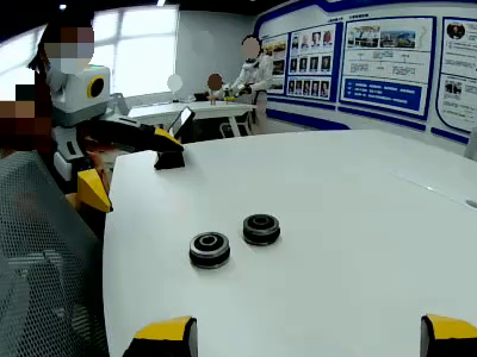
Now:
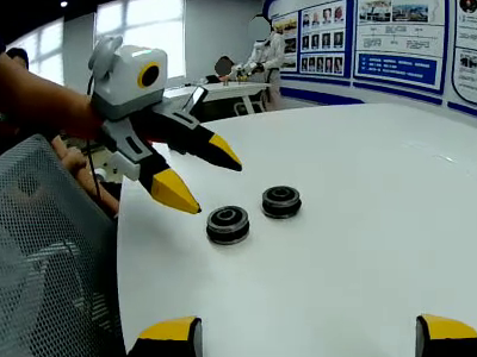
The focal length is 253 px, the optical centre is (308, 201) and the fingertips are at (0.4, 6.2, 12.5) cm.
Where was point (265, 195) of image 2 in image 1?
[245, 223]
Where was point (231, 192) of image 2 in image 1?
[212, 216]
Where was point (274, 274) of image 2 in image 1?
[254, 299]
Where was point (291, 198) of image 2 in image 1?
[271, 226]
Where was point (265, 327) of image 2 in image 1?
[245, 349]
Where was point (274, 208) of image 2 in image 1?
[254, 236]
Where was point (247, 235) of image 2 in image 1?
[228, 261]
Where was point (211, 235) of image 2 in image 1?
[194, 259]
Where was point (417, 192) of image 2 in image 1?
[395, 221]
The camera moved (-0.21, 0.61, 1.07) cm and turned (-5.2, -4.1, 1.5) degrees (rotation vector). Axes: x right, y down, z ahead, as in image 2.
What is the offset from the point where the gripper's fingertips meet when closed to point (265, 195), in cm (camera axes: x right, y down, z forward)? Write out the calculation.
Match in image 1: (245, 223)
Lens distortion: small
Corrected for the turn = (245, 223) rotated by (5.2, 4.1, -1.5) degrees = (264, 201)
Shift in y = 201 − 195 = 6 px, too small to triangulate
Depth ≈ 27.6 cm
Right of the camera = (x − centre x) × depth ÷ focal length = (265 − 308) × 27.6 ÷ 253 = -4.7 cm
Down from the camera = (y − centre y) × depth ÷ focal length = (195 − 201) × 27.6 ÷ 253 = -0.7 cm
From the fingertips = (right, down, depth) − fingertips = (-4.7, -0.7, 27.6) − (0.4, 6.2, 12.5) = (-5.1, -6.9, 15.1) cm
Would the fingertips close on that exact spot? no
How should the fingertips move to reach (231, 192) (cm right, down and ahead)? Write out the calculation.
Match in image 1: (212, 216)
Lens distortion: small
Corrected for the turn = (212, 216) rotated by (5.2, 4.1, -1.5) degrees = (232, 195)
Shift in y = 195 − 192 = 3 px, too small to triangulate
Depth ≈ 32.1 cm
Right of the camera ≈ -10.1 cm
Down from the camera ≈ -1.2 cm
From the fingertips = (right, down, depth) − fingertips = (-10.1, -1.2, 32.1) − (0.4, 6.2, 12.5) = (-10.5, -7.4, 19.6) cm
Would the fingertips close on that exact spot? no
